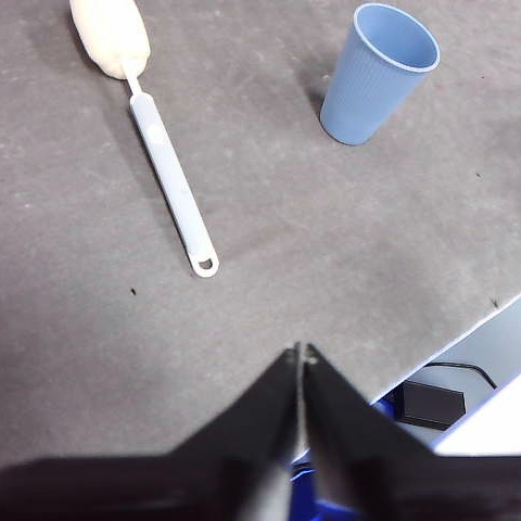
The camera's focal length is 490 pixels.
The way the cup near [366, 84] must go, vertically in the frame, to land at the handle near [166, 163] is down.
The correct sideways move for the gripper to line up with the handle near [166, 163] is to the left.
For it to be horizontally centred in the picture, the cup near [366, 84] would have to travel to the left.
